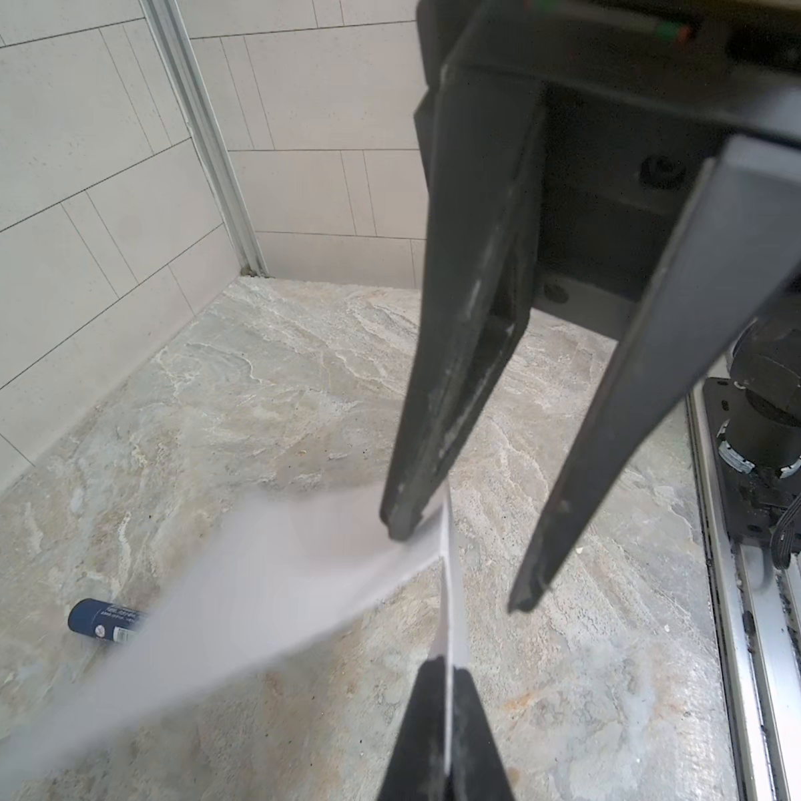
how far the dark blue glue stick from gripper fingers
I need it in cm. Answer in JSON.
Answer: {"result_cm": 39.6}
